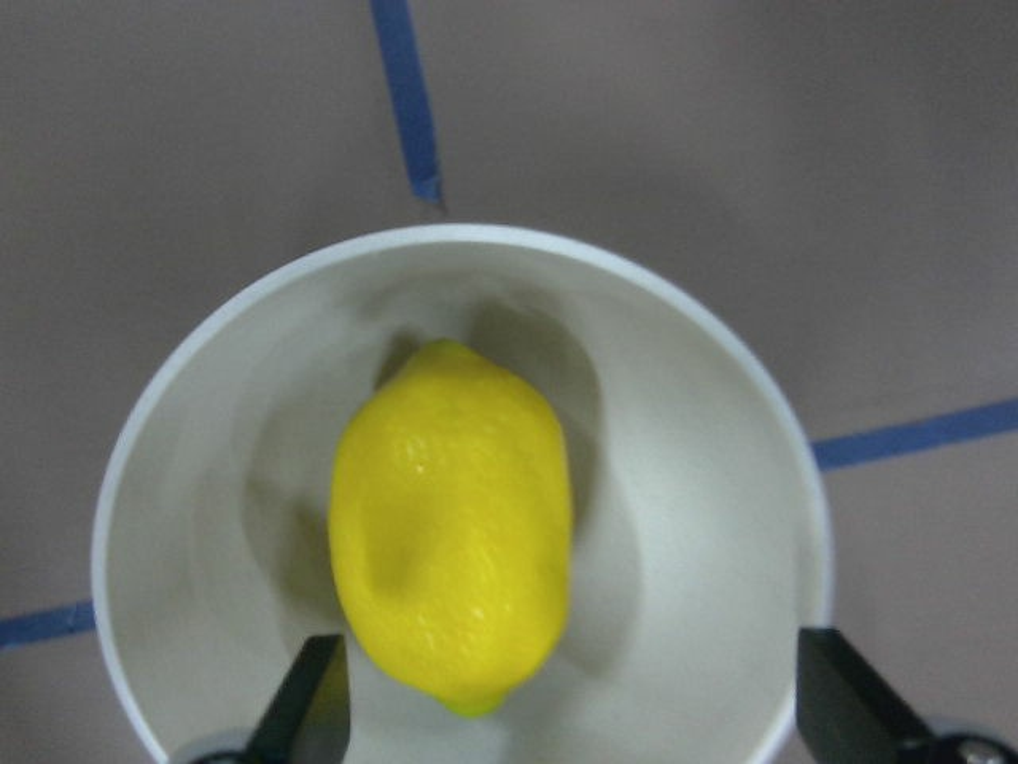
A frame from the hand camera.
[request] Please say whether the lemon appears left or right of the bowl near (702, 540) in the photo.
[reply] left
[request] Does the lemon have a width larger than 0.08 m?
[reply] no
